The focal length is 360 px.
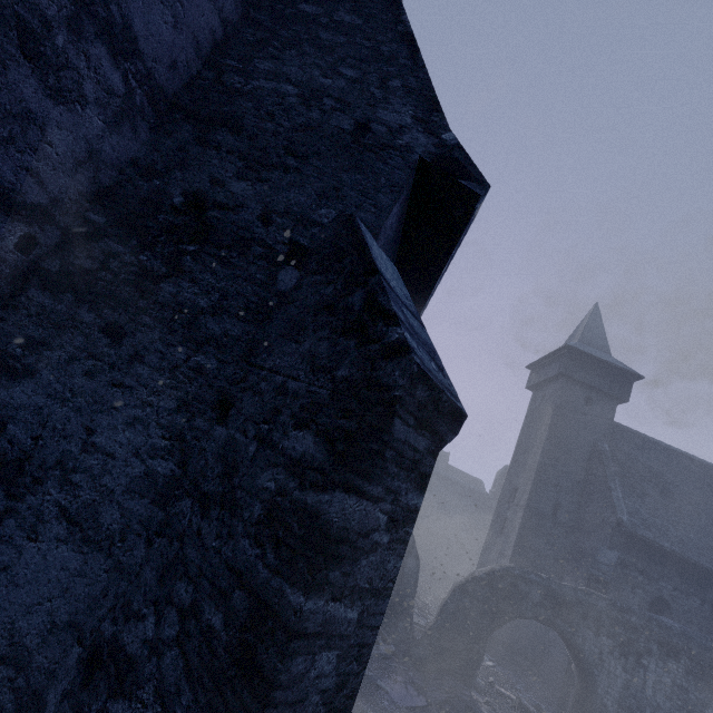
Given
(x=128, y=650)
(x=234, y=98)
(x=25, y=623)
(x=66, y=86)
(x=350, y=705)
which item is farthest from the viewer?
(x=234, y=98)

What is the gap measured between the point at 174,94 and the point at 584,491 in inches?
835

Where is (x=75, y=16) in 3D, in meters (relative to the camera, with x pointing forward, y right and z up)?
(2.49, -1.96, 2.38)

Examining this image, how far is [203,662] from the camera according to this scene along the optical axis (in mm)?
1619

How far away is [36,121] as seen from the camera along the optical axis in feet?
8.29

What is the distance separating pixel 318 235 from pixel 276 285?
582 mm

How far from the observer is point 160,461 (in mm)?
2482

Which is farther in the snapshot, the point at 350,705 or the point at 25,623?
the point at 25,623

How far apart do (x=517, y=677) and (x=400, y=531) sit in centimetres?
1901

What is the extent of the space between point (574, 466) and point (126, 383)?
20479mm

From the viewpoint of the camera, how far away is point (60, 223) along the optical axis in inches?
117

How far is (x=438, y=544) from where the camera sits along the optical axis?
34812 millimetres

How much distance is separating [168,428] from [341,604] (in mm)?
1697

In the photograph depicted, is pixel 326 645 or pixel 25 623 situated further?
pixel 25 623

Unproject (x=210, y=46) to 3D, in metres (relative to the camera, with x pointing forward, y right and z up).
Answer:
(3.63, -1.49, 3.16)

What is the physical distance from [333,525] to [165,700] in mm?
1141

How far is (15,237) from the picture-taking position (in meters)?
2.69

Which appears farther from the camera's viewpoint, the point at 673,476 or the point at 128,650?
the point at 673,476

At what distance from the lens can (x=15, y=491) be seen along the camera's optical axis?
241cm

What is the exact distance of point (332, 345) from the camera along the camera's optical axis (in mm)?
2158

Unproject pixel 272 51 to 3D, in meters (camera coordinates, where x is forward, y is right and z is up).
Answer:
(3.79, -0.89, 3.24)

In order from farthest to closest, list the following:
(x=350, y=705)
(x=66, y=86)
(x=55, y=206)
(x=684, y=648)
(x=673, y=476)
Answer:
(x=673, y=476) > (x=684, y=648) > (x=55, y=206) > (x=66, y=86) > (x=350, y=705)

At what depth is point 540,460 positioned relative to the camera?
17922 mm
